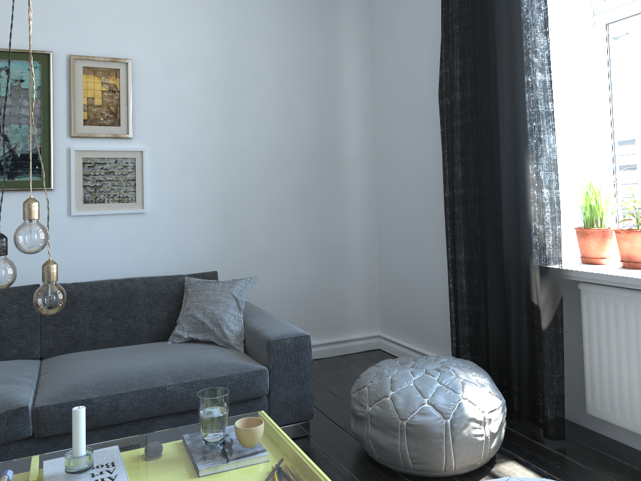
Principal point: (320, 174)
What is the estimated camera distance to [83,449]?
151 cm

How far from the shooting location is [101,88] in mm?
3378

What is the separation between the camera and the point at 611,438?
98.4 inches

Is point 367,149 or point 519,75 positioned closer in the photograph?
point 519,75

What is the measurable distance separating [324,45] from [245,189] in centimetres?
122

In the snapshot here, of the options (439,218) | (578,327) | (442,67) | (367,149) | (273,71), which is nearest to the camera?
(578,327)

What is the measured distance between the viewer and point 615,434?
2485 mm

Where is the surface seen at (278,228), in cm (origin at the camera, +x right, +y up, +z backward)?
(-29, -37, -382)

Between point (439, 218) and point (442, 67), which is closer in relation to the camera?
point (442, 67)

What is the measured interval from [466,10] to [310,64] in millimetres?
1314

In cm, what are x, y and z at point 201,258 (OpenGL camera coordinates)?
(-78, -55, -358)

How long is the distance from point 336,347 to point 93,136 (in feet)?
7.12

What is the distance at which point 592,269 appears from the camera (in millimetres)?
2498

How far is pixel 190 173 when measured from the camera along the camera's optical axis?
3.58m

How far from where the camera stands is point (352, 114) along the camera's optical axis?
411 centimetres

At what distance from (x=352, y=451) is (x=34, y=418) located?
4.33ft

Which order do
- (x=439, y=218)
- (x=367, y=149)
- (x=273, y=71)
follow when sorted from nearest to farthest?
(x=439, y=218), (x=273, y=71), (x=367, y=149)

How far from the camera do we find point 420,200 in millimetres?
3638

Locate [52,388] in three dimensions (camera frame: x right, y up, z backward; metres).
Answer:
(-1.11, -0.88, -2.28)

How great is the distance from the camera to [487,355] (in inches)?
111

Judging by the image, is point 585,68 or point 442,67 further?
point 442,67

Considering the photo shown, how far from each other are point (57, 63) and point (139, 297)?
1.47 meters

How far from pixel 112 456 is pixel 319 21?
968 cm
